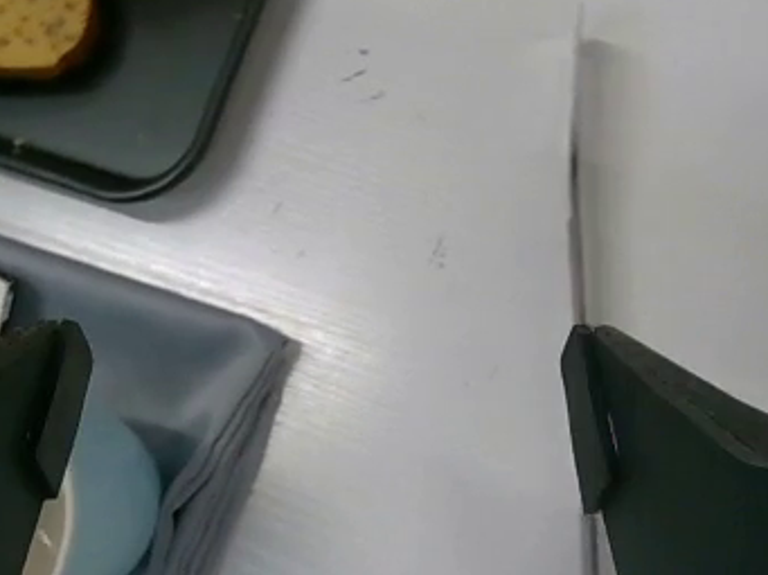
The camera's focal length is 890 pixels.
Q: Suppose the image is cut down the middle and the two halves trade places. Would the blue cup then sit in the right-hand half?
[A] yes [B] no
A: A
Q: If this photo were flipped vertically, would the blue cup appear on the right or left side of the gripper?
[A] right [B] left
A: B
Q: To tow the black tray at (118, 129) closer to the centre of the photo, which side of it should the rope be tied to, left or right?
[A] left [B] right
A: B
